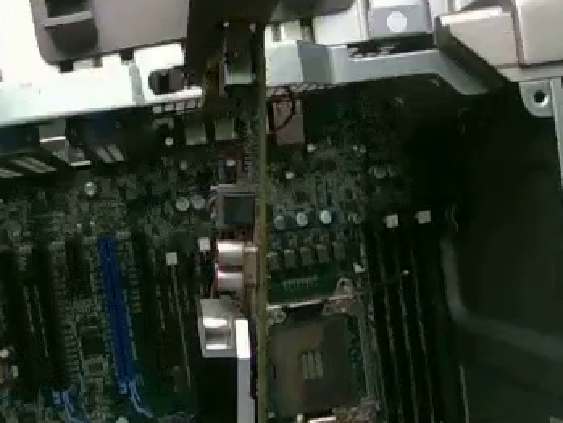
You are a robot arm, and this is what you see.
> what depth is point column 468, row 309 at
I need it in meters. Reply in plain English.
0.405 m or so.
> farther from camera: point column 45, row 251 or point column 515, row 115? Reply in plain English.
My answer is point column 45, row 251.
> Does the gap between the lens and point column 431, row 417 exceed 0.3 m? Reply YES or NO.
YES.
> Estimate depth: point column 63, row 373. I need it in meters. Reply in plain English.
Roughly 0.377 m from the viewpoint.
> Estimate the distance between the camera and point column 202, row 183. I need it in meters. Reply in plain English.
Roughly 0.396 m.
> Say the depth of point column 542, row 44. I need it in meters. Reply in plain English.
0.272 m from the camera.
> how far apart point column 542, row 44 and point column 515, row 115
I need it in meters. Reply in plain English.
It comes to 0.044 m.
